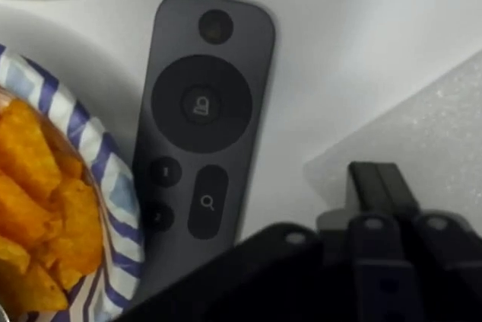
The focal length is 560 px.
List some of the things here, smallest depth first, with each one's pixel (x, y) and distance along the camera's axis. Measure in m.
- orange tortilla chip: [71, 166]; 0.216 m
- orange tortilla chip: [79, 247]; 0.219 m

